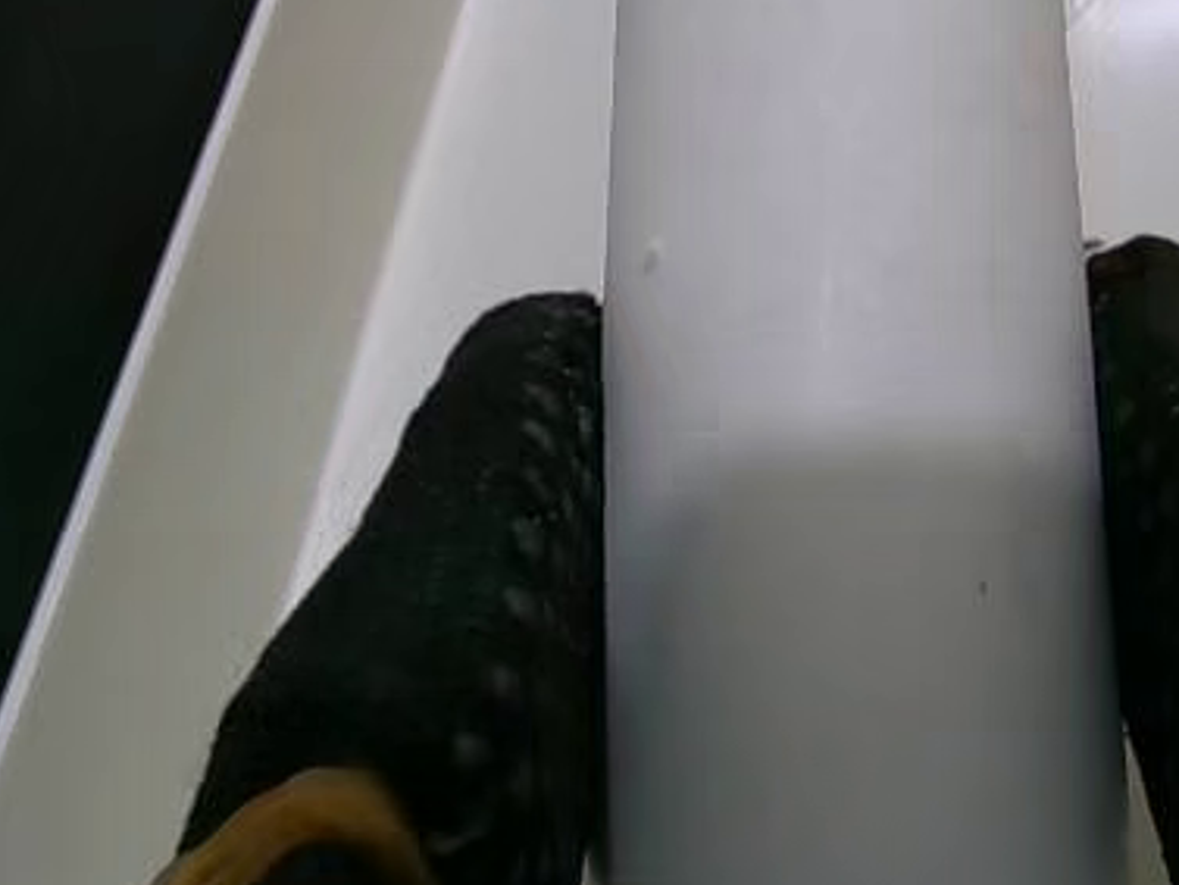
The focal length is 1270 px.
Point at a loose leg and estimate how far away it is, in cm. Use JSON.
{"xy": [845, 251], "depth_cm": 7.7}
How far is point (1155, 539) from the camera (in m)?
0.073
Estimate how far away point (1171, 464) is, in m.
0.072
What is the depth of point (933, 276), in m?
0.076
